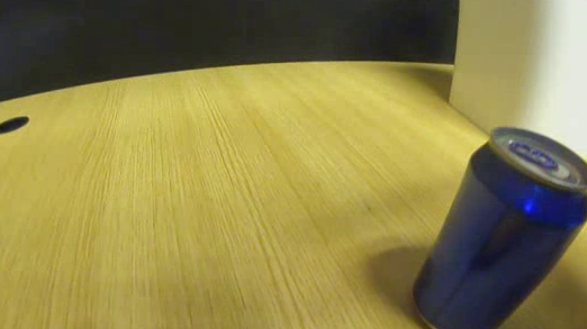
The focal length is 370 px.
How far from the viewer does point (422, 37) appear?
23.44 inches

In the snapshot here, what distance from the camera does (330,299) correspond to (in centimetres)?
17.8

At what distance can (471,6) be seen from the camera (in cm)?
34.9

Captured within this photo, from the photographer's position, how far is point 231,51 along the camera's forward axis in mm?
498

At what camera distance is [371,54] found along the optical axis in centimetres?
58.4

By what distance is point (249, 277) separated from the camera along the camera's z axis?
0.187 m

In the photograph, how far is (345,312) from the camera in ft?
0.563

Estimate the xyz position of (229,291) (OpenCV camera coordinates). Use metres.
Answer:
(-0.032, 0.076, 0.177)

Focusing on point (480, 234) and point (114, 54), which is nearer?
point (480, 234)

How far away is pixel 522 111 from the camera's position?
1.057 feet

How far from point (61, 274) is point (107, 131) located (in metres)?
0.198

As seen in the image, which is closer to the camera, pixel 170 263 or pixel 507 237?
pixel 507 237

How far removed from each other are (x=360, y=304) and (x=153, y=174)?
18.8 centimetres

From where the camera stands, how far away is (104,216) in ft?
0.717

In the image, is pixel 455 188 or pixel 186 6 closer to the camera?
pixel 455 188

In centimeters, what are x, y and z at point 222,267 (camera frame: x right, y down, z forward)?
(-3.9, 6.6, 19.1)

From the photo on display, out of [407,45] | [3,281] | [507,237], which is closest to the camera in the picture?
[507,237]

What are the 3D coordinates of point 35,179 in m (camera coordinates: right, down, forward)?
(-0.216, 0.009, 0.247)

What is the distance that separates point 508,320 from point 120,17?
0.536 metres

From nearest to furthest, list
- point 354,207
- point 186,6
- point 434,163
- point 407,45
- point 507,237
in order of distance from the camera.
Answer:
point 507,237, point 354,207, point 434,163, point 186,6, point 407,45

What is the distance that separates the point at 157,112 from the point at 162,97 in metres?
0.047

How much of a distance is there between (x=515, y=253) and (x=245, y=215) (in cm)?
16.6

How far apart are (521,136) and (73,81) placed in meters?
0.515
